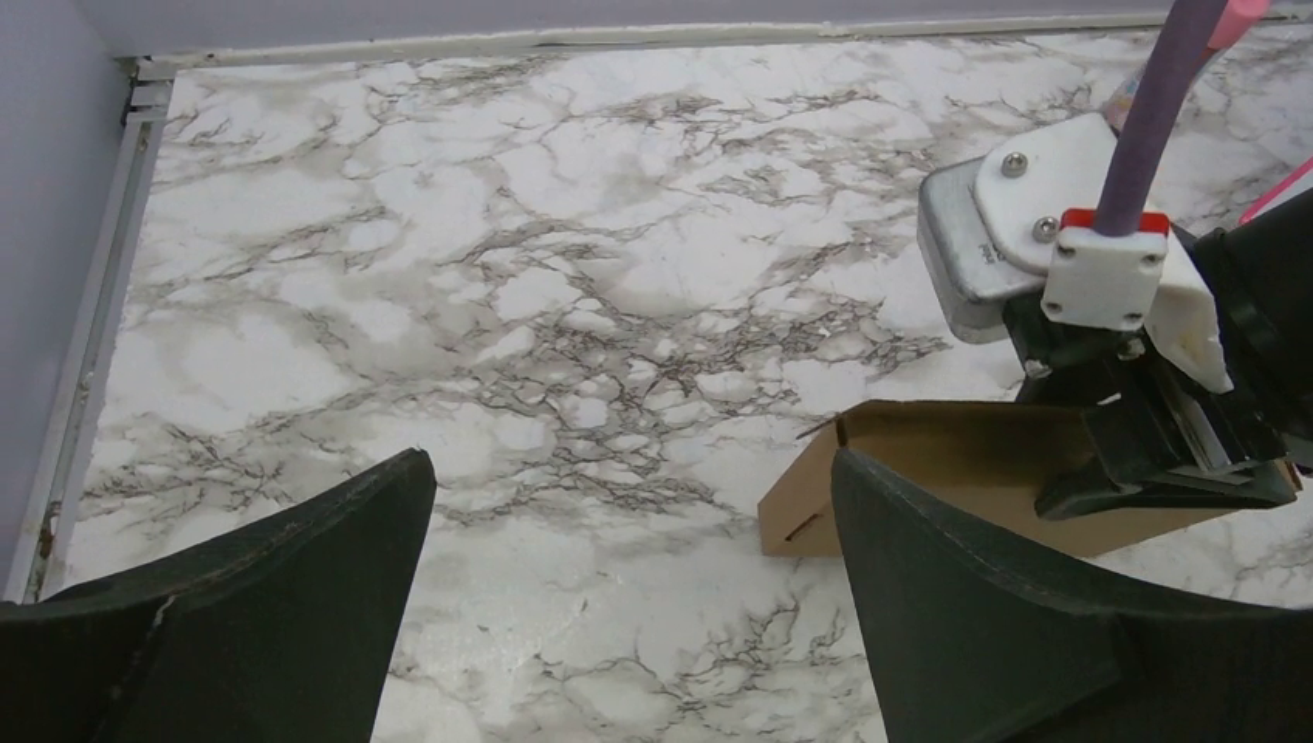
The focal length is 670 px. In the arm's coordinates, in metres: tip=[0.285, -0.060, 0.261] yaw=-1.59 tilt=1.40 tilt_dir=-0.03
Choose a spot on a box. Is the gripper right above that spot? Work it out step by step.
Box: at (982, 452)
Going straight down, the gripper lands at: (613, 642)
Offset right in the picture ≈ 0.140 m
Offset up in the picture ≈ 0.047 m
Picture right, in the arm's axes = (cos(yaw), sin(yaw)) = (cos(-1.59), sin(-1.59)) = (-0.019, -1.000)
Picture up, in the arm's axes = (-sin(yaw), cos(yaw)) = (1.000, -0.019)
Move = offset right · picture right + offset up · picture up = 0.140 · (-0.019, -1.000) + 0.047 · (1.000, -0.019) = (0.044, -0.141) m
New position = tip + move = (0.285, -0.060) + (0.044, -0.141) = (0.329, -0.201) m
Length of the move = √(0.044² + (-0.141)²) = 0.148 m
Lined up (within 0.02 m)? 0.148 ≥ 0.02, so no
